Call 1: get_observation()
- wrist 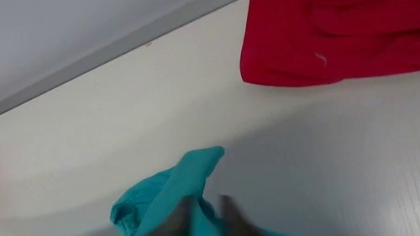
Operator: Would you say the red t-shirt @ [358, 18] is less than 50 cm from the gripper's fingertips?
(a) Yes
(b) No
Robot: a
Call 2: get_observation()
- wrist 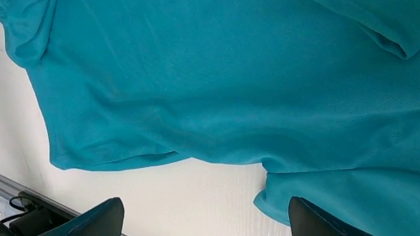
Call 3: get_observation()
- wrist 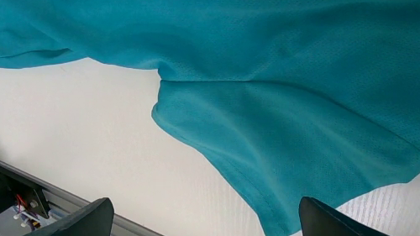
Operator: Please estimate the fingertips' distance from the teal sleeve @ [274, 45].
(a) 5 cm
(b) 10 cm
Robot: b
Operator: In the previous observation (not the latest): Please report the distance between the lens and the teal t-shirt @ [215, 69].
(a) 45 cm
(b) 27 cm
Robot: b
